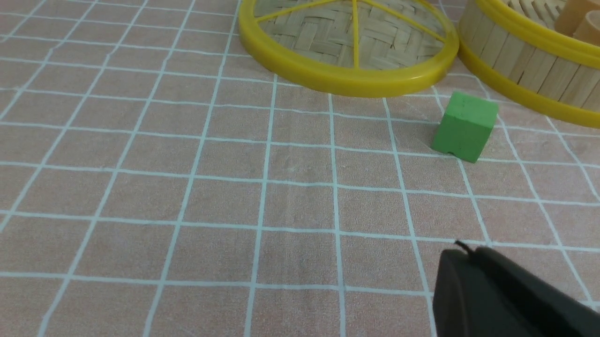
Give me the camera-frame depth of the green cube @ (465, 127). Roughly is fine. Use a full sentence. Seen from the camera, the green cube @ (465, 127) lies at a depth of 31 cm.
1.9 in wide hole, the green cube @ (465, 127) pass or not Yes.
